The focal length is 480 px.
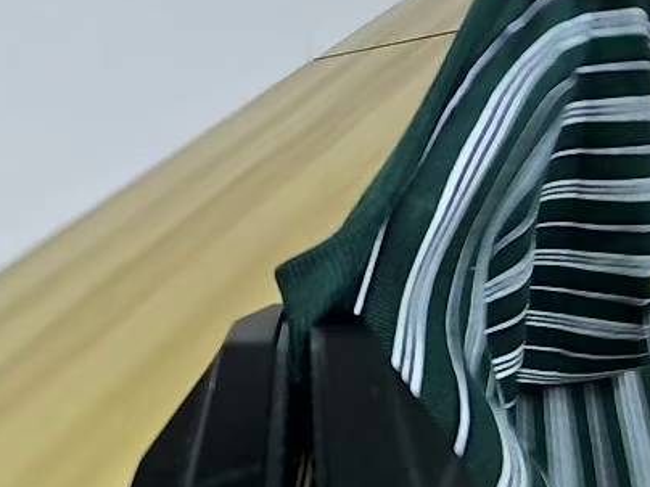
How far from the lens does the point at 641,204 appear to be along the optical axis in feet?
0.669

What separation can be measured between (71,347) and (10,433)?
10.0 centimetres

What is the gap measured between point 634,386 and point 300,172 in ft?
1.550

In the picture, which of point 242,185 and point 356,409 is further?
point 242,185

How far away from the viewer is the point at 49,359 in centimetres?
47.3

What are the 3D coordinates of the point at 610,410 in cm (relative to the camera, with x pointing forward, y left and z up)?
(25.1, -14.1, -8.4)

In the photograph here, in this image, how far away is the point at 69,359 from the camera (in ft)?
1.518

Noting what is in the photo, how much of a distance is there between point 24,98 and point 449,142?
714mm

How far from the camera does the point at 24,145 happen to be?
26.45 inches

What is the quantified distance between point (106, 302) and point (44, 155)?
305 millimetres

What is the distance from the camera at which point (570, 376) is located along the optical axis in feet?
0.831

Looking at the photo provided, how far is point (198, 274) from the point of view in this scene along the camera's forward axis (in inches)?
20.63

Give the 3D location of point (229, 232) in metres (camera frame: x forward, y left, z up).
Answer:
(0.581, 0.116, 0.013)

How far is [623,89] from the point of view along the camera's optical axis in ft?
0.599

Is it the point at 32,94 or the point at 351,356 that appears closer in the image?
the point at 351,356

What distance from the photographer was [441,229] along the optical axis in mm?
121

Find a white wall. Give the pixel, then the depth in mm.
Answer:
(4,42), 623 mm
